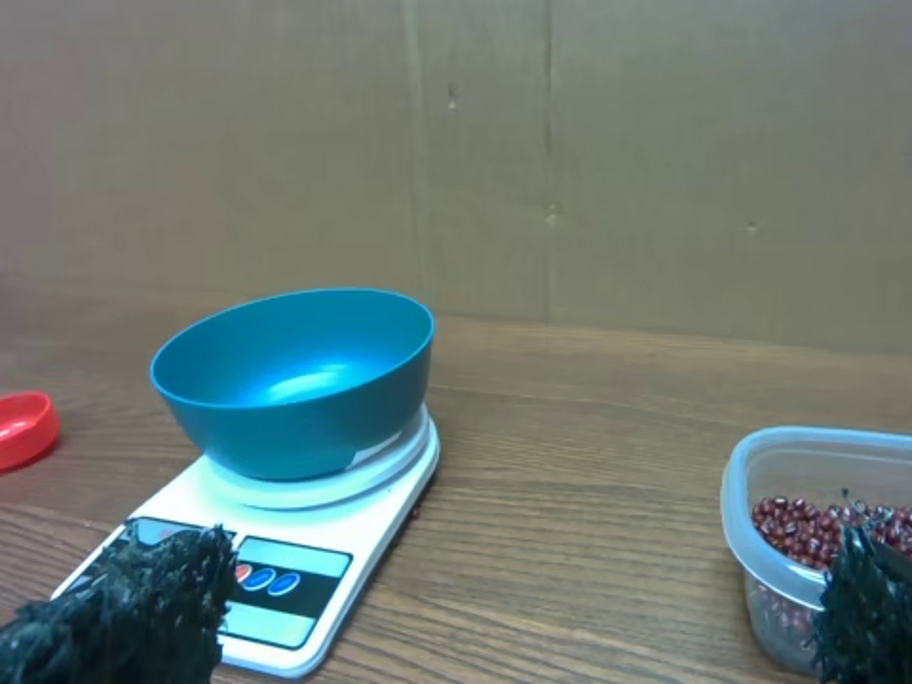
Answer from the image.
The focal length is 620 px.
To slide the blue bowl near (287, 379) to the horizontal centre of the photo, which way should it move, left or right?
right
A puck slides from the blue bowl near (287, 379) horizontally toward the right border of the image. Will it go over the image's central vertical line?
yes
